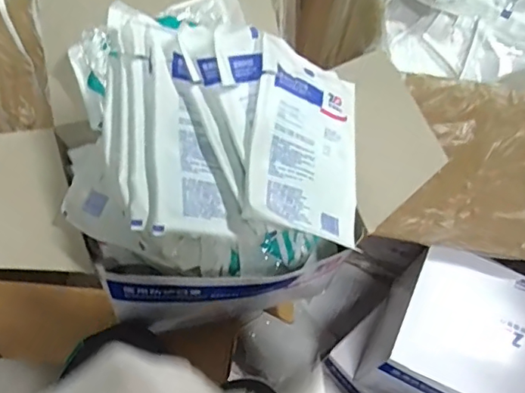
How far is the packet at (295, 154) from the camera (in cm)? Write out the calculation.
Edge pixels: (280, 38), (280, 225)
True size ≈ 17.6 cm
Size in pixels = 225 - 38 = 187 px
Focal length ≈ 520 px
Distance = focal length × true size / size in pixels = 520 × 17.6 / 187 = 48.9 cm
